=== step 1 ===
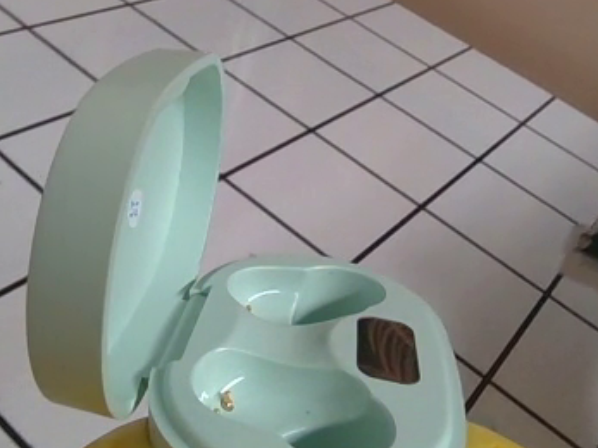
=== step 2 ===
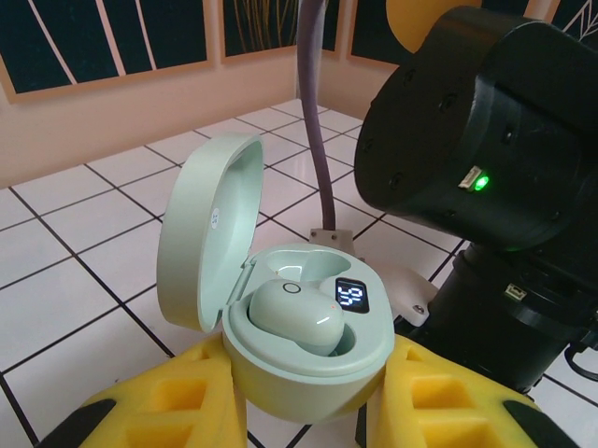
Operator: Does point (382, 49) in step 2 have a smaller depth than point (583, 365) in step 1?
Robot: No
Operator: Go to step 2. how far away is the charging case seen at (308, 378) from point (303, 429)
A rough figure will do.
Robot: 227 mm
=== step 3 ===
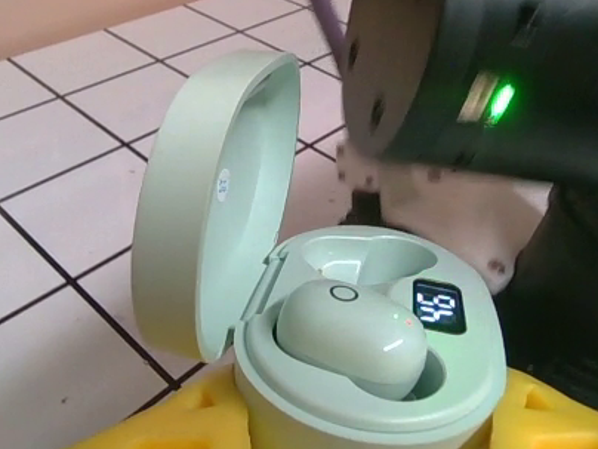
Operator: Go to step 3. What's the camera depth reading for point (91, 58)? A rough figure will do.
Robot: 568 mm
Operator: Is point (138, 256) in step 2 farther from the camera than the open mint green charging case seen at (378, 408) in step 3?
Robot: Yes
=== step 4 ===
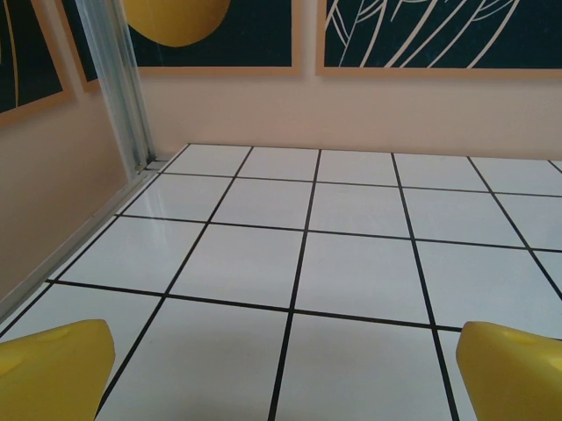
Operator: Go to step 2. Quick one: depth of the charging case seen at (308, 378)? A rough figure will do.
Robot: 69 mm
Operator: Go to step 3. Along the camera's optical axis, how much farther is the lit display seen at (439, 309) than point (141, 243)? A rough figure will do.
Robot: 25 mm
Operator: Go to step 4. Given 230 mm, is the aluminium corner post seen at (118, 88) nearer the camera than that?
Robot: No
